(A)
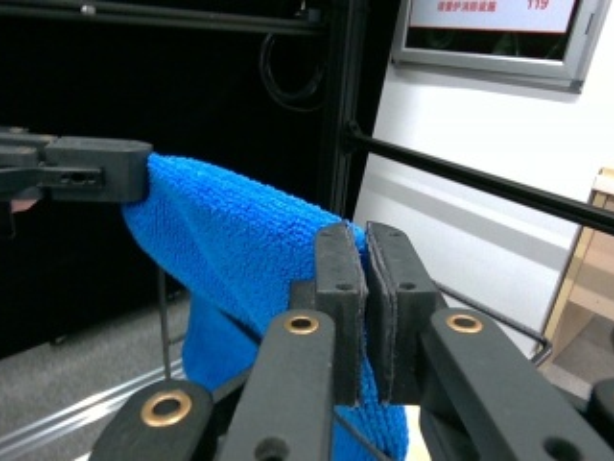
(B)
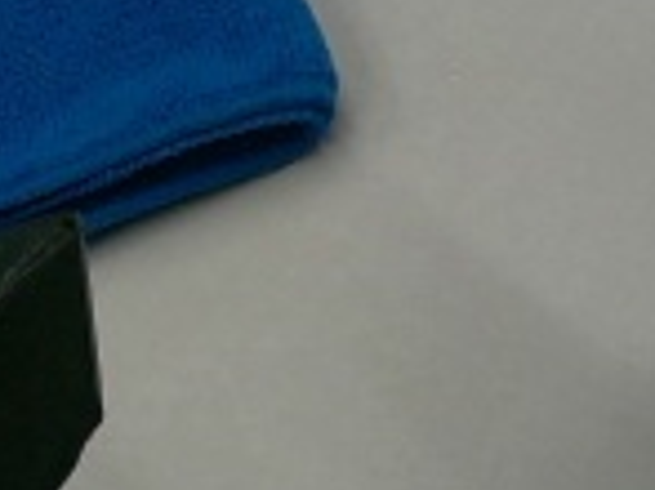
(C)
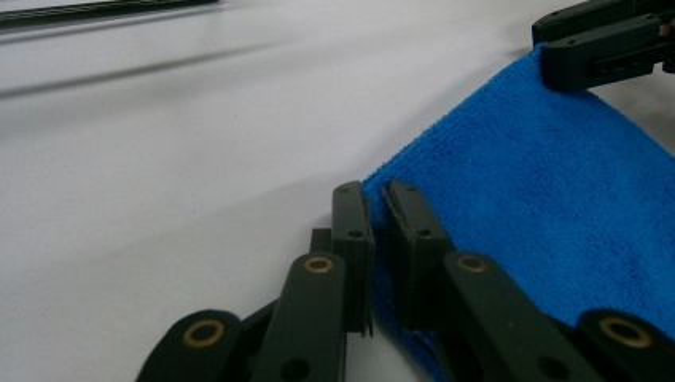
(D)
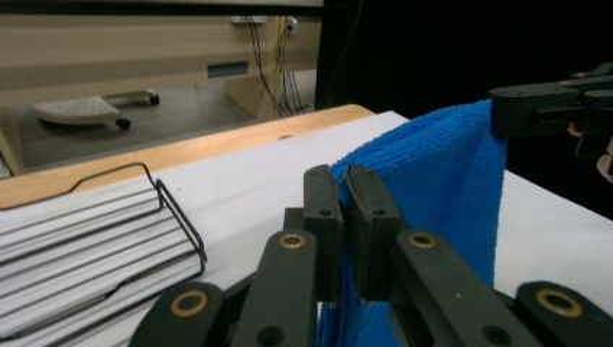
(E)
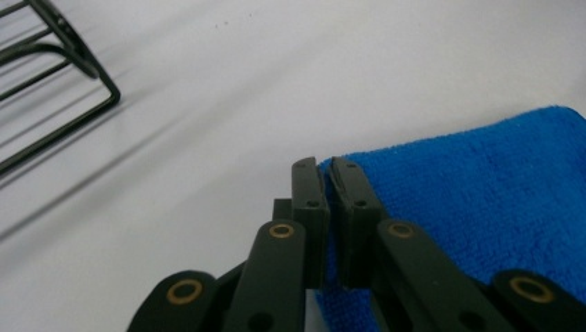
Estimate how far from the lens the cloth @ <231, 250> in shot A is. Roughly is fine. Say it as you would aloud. Seventeen centimetres.
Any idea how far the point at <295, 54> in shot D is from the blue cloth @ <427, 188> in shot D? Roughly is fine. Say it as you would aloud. One hundred sixty-four centimetres.
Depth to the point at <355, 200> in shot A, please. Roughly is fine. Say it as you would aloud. One hundred forty-eight centimetres.
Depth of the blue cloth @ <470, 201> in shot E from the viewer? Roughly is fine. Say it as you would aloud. Ten centimetres.
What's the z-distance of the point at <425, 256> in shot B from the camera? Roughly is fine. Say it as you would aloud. Sixteen centimetres.
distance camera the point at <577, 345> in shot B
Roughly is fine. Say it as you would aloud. Fifteen centimetres.
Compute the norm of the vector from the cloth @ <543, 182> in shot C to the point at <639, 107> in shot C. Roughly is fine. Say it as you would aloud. Twelve centimetres.
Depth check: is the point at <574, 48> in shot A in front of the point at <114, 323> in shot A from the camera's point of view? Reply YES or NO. YES.
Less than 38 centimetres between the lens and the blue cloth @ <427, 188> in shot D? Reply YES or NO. YES.
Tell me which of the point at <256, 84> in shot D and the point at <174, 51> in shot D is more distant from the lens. The point at <256, 84> in shot D.
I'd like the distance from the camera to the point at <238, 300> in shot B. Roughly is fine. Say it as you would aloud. Seventeen centimetres.
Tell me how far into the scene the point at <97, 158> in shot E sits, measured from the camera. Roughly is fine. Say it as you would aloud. Thirteen centimetres.
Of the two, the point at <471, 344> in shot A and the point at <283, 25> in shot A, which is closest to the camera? The point at <471, 344> in shot A.
